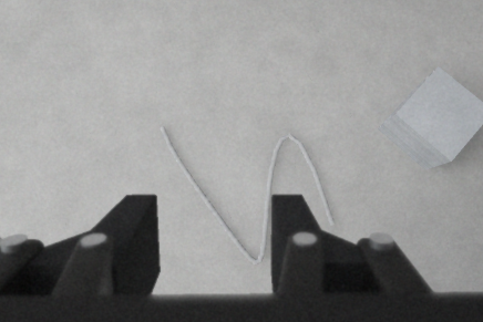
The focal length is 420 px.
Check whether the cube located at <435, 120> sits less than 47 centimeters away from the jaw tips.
yep

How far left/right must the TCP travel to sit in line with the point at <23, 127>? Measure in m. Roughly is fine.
left 0.21 meters

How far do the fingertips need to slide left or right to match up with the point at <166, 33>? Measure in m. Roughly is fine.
left 0.08 meters

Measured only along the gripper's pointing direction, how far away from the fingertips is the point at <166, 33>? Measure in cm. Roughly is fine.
about 33 centimeters

